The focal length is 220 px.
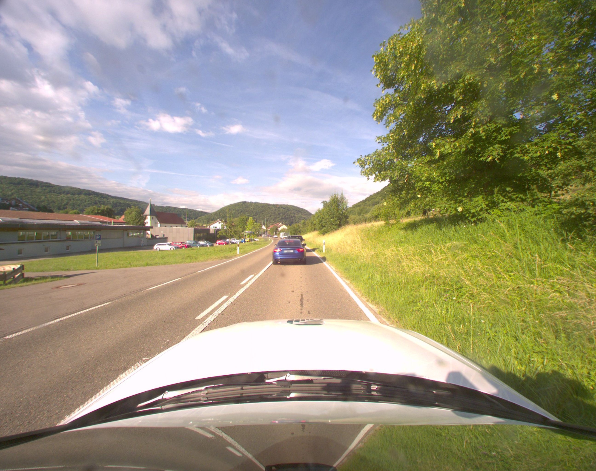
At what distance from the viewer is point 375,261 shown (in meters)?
9.82

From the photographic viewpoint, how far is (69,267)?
61.3 ft

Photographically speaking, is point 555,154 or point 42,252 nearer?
point 555,154

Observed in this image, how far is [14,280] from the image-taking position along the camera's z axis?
1156cm

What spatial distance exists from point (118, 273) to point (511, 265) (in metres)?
16.0

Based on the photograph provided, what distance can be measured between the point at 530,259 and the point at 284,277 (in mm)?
6648

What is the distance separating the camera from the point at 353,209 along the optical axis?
135ft

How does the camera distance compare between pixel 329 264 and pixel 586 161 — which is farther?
pixel 329 264

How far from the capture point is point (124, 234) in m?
50.1

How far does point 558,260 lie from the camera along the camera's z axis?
4.83m

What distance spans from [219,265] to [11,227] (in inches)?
1607

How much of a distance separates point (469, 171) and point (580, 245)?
263 inches

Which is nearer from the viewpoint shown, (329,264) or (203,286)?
(203,286)

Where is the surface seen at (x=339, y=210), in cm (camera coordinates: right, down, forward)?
(667, -429, 4013)

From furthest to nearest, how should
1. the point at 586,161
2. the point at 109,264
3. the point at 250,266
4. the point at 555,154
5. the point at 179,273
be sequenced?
the point at 109,264 > the point at 250,266 > the point at 179,273 > the point at 555,154 > the point at 586,161

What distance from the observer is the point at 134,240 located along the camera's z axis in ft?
173

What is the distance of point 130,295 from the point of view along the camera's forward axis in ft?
19.5

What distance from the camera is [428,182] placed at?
10476 mm

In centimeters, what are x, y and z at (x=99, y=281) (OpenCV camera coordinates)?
(-838, 193, 924)

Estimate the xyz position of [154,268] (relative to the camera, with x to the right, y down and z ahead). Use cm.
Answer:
(-876, 201, 1326)

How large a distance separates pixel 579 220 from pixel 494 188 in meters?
4.04

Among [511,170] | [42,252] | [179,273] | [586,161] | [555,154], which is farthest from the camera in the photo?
[42,252]

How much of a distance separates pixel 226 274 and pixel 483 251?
28.5 feet
